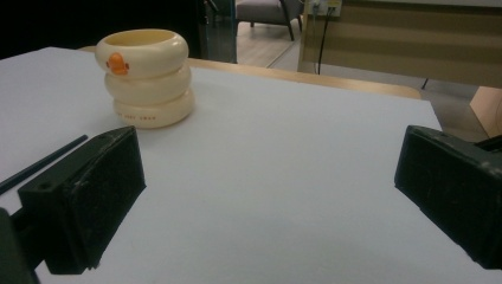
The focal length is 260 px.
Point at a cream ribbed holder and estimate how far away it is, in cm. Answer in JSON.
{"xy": [141, 56], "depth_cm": 26.5}
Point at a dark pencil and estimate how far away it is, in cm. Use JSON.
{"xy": [23, 174], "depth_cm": 25.1}
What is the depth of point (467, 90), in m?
2.017
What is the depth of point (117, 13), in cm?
140.5
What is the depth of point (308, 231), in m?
0.197
